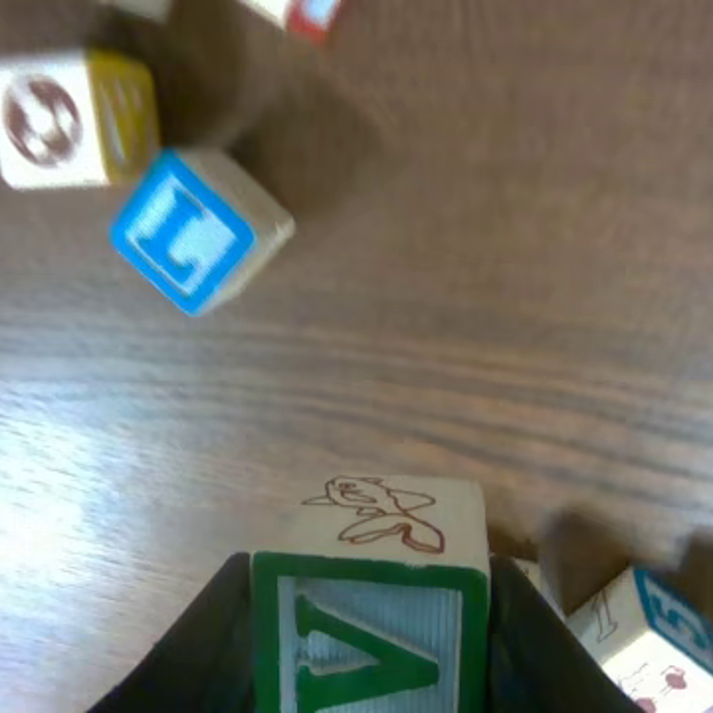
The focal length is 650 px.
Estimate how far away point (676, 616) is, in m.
0.182
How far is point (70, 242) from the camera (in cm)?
20.4
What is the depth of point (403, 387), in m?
0.194
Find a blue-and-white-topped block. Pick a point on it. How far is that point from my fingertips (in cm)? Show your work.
Where the fingertips would meet: at (365, 590), depth ≈ 9.5 cm
Blue-and-white-topped block: at (203, 226), depth ≈ 15.9 cm
Ahead = object depth − fingertip depth = 15.9 − 9.5 = 6.4 cm
Right of the fingertips ≈ -4.0 cm
Down from the fingertips ≈ -6.6 cm
Total distance = √(ahead² + right² + down²) = √(6.4² + (-4.0)² + (-6.6)²) = 10.0 cm
